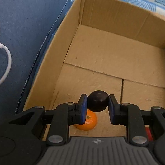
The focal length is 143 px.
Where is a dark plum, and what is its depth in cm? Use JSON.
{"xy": [98, 101], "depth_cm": 13.4}
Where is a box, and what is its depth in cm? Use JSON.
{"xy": [121, 15], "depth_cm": 32.7}
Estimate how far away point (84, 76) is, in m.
0.291
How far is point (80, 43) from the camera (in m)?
0.332
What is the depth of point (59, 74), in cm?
27.6
